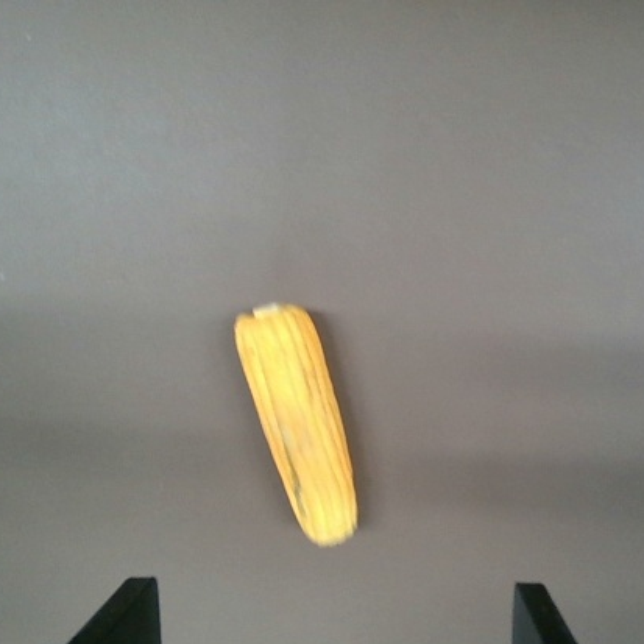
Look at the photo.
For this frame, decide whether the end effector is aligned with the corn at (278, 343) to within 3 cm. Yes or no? No
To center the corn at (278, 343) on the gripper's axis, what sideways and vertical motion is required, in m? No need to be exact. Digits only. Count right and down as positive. [-0.05, -0.06]
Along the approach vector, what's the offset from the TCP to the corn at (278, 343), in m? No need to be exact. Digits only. 0.20
